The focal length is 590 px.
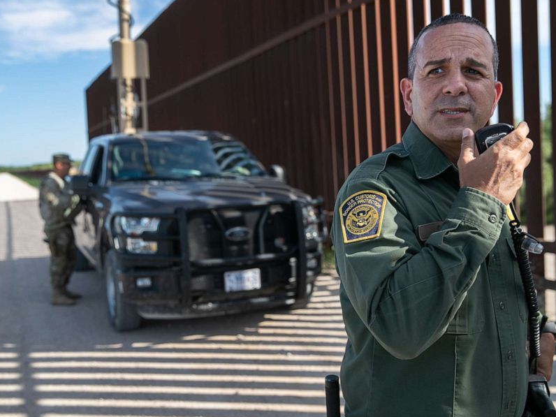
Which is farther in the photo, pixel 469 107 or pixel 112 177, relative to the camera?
pixel 112 177

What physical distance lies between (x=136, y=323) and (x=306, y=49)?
517 cm

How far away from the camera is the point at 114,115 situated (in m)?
15.8

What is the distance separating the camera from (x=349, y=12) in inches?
306

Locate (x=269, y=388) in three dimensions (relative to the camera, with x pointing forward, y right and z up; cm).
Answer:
(423, -6, -127)

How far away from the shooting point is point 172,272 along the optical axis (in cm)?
502

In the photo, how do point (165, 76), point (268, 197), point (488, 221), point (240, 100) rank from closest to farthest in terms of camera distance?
point (488, 221) < point (268, 197) < point (240, 100) < point (165, 76)

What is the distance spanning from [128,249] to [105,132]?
2573 centimetres

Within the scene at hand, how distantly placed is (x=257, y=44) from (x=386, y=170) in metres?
9.53

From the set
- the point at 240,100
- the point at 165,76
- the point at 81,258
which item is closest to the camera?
the point at 81,258

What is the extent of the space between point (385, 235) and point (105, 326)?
502 centimetres

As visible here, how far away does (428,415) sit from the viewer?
144cm

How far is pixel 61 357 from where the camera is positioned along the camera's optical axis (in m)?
4.93

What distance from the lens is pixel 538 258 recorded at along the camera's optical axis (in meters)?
6.27

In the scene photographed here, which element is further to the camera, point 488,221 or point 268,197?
point 268,197

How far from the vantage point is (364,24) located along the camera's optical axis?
24.5 ft

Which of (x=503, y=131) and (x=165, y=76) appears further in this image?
(x=165, y=76)

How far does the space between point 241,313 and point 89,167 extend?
108 inches

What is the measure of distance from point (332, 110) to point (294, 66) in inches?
54.6

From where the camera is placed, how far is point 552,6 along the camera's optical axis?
4.89 metres

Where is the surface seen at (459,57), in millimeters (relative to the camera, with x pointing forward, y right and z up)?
(1593, 479, 400)

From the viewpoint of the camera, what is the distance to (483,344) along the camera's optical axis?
58.3 inches

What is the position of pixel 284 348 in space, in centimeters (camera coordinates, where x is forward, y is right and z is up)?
(505, 5, -119)
